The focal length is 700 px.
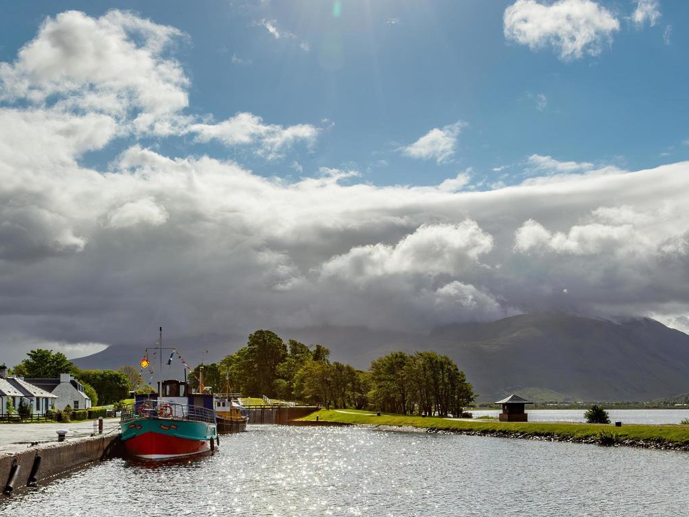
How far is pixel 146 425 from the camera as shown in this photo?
237 feet

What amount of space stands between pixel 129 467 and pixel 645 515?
45.4 meters

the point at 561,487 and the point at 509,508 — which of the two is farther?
the point at 561,487

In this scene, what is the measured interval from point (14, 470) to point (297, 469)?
26615 millimetres

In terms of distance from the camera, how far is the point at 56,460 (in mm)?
54833

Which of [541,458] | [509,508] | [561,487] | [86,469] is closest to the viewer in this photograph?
[509,508]

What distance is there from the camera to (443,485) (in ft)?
169

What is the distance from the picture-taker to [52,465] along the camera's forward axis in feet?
176

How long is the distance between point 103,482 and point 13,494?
969 cm

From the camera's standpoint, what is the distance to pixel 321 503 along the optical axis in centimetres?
4336

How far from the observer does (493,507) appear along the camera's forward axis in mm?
41832

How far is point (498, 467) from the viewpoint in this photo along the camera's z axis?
6475cm

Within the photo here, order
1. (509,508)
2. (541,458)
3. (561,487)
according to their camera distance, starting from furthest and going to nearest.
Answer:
(541,458) > (561,487) > (509,508)

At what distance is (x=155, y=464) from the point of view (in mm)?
68078

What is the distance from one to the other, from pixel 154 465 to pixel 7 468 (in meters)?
24.5

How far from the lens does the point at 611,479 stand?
181ft

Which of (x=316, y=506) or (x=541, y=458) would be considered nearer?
(x=316, y=506)

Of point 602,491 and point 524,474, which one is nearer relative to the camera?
point 602,491

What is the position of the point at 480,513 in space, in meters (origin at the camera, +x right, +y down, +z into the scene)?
(7.55, 14.30, 39.47)

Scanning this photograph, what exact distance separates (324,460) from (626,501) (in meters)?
35.2

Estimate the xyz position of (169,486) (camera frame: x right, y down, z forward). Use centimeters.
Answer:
(-1313, 1711, 5153)

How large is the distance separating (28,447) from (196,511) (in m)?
19.9

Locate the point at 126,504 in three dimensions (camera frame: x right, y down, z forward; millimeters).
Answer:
(-13295, 15042, 41707)
